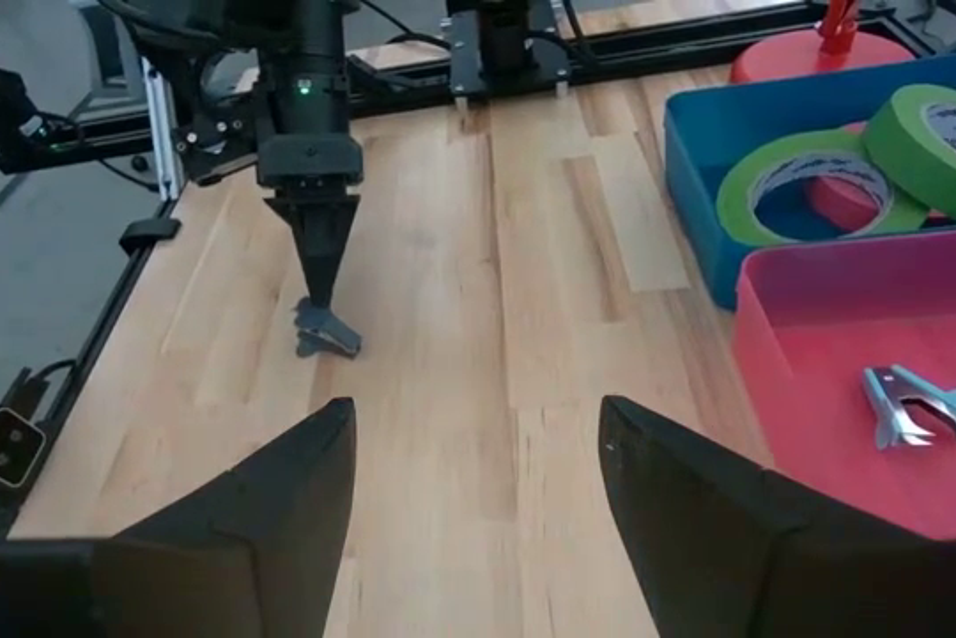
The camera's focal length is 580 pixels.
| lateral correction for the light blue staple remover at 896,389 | Right. |
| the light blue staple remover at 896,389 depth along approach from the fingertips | 18.7 cm. |
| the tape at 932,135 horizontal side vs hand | Right. |
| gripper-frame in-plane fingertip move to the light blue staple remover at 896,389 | 24.8 cm to the right / 8.9 cm down. |
